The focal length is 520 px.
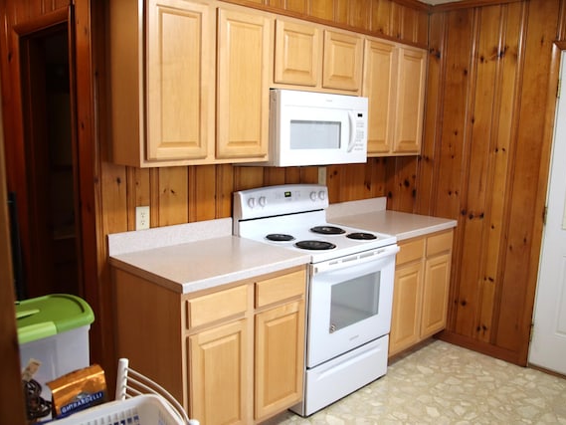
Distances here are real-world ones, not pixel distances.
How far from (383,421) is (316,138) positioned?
156cm

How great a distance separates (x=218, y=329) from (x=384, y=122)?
6.07 feet

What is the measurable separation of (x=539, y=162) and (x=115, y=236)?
256cm

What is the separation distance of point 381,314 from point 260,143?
4.12ft

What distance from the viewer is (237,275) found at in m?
2.24

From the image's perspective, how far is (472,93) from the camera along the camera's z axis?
11.6ft

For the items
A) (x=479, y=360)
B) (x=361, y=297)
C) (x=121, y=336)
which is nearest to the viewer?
(x=121, y=336)

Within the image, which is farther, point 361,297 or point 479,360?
point 479,360

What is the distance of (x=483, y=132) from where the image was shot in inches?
138

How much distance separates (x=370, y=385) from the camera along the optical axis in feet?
10.2

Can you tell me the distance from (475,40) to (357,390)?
2.41 metres

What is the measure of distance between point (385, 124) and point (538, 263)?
52.0 inches

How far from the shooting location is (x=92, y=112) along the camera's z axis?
2.33 meters

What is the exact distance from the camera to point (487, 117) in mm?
3467

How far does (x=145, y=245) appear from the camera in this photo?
2555 millimetres

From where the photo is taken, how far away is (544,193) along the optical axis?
3238mm

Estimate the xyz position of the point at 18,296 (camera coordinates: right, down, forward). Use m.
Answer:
(-1.27, 0.40, 2.49)

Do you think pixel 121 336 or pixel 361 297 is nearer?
pixel 121 336

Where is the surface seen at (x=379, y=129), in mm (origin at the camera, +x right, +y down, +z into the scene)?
(626, -536, 3363)

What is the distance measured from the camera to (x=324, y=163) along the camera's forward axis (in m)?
2.93

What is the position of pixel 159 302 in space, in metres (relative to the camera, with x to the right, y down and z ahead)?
(-0.52, 0.38, 2.19)

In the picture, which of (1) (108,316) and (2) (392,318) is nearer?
(1) (108,316)

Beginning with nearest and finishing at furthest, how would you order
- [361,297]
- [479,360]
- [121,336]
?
[121,336] < [361,297] < [479,360]
